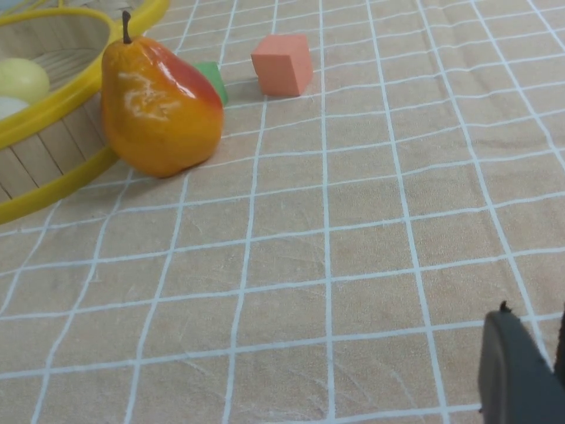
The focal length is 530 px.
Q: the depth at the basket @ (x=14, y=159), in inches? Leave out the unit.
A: 14.8
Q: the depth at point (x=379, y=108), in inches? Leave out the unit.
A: 16.0
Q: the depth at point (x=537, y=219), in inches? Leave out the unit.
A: 11.3
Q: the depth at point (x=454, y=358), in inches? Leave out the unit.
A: 9.4
